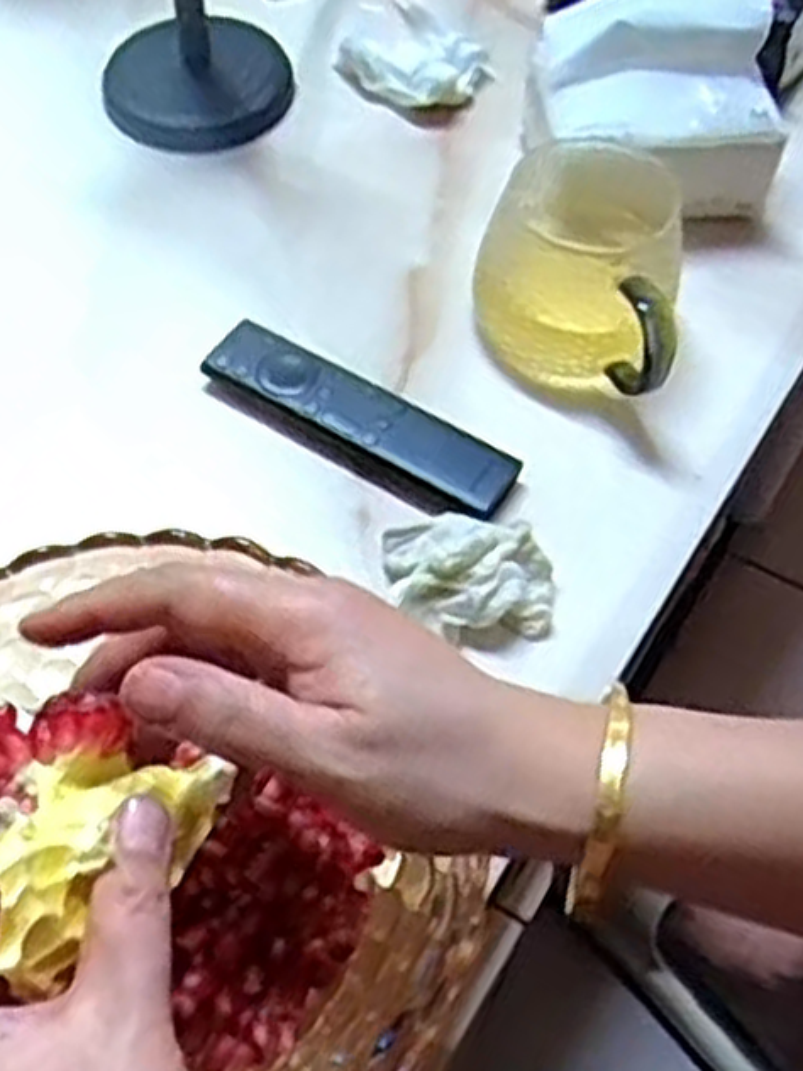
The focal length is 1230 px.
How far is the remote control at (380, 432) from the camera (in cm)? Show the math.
Edge pixels: (217, 345), (506, 499)
True span across the view ≈ 15.3 cm
Span in the image = √((506 - 217)² + (499 - 345)²) = 327 px
Depth = focal length × true span / span in the image = 1230 × 15.3 / 327 = 57.6 cm
